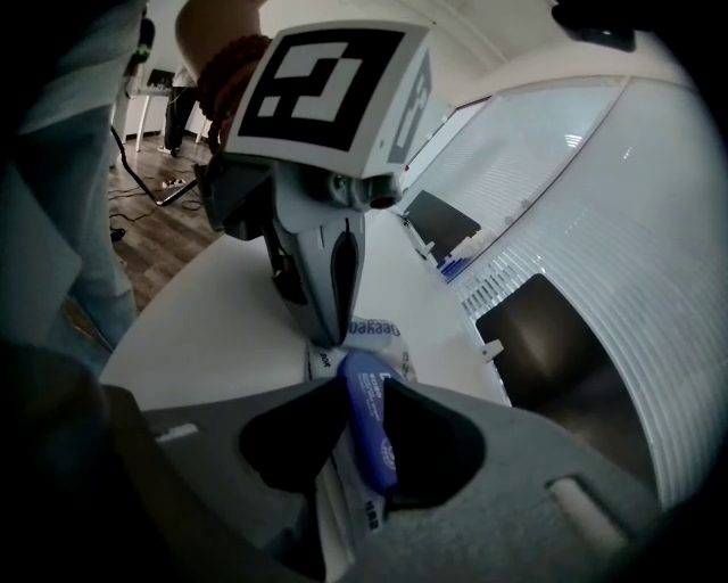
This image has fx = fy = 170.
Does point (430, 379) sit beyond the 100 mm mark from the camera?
Yes.

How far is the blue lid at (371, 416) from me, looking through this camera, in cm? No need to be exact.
Approximately 10 cm.

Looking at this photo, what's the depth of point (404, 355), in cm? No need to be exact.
About 17 cm from the camera.

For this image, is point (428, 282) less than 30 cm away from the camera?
No.

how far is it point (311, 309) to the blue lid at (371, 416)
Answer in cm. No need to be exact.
They're about 8 cm apart.

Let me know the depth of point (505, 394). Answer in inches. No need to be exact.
11 in from the camera.

